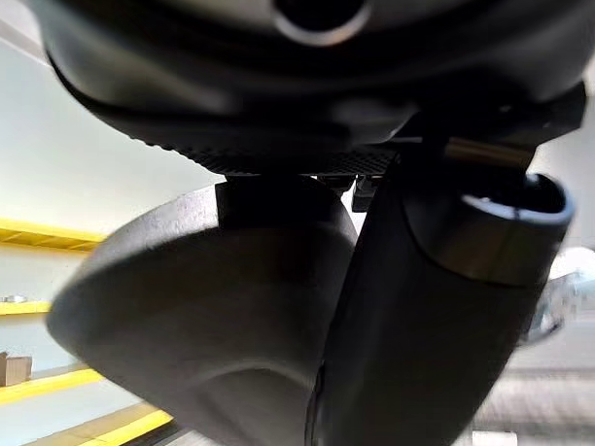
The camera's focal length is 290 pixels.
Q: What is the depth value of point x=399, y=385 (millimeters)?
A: 72 millimeters
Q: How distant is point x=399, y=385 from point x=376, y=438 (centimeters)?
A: 2.3 centimeters
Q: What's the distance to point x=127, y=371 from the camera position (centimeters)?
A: 11.1 centimeters
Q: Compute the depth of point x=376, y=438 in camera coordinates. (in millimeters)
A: 82 millimeters
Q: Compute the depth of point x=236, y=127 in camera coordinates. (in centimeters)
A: 6.3 centimeters
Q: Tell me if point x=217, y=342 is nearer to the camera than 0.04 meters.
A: no
